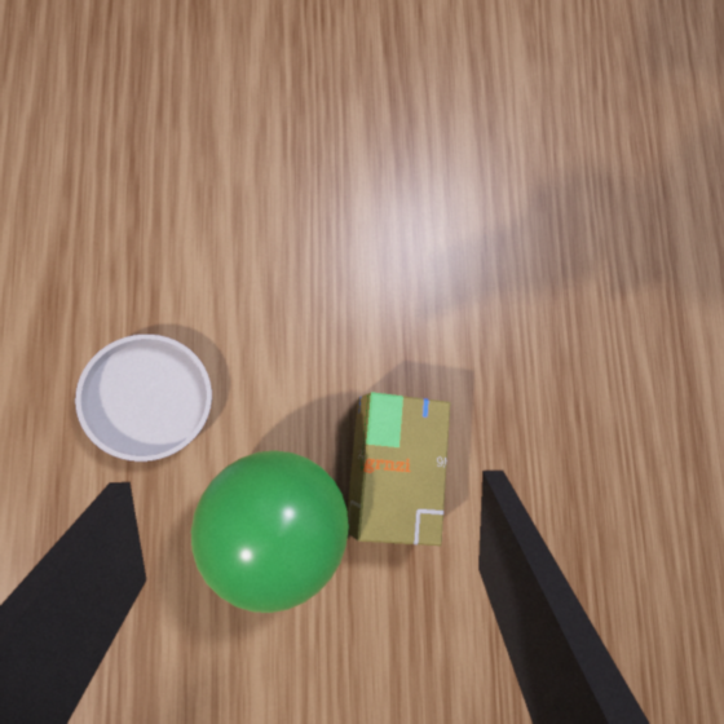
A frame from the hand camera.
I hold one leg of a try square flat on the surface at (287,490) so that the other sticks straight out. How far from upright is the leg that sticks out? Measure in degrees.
35

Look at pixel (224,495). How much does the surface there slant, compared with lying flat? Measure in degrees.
51

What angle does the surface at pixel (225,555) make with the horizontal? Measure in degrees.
36

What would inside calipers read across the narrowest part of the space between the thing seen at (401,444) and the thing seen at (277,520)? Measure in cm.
0.6

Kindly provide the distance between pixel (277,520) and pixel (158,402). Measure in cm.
8.2

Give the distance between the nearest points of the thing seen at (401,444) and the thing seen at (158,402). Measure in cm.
6.3

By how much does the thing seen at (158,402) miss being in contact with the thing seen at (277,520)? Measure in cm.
2.1

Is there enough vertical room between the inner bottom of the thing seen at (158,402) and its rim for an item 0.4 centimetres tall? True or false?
true

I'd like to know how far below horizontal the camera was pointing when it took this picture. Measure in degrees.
74

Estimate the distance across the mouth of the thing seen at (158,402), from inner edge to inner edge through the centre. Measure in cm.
4.7

